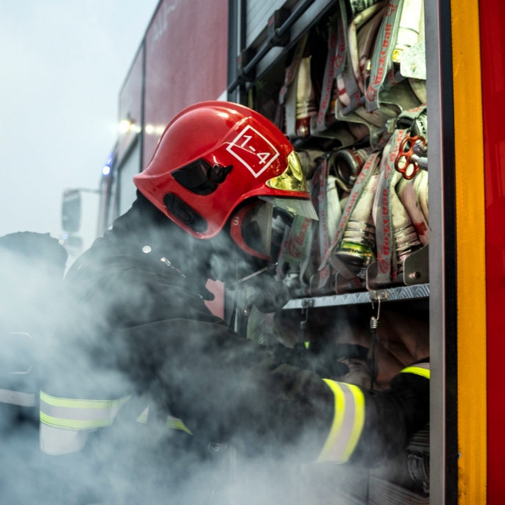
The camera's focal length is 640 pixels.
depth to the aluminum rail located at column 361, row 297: 1175 mm
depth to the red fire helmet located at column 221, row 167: 1143 mm
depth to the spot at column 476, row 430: 771 mm
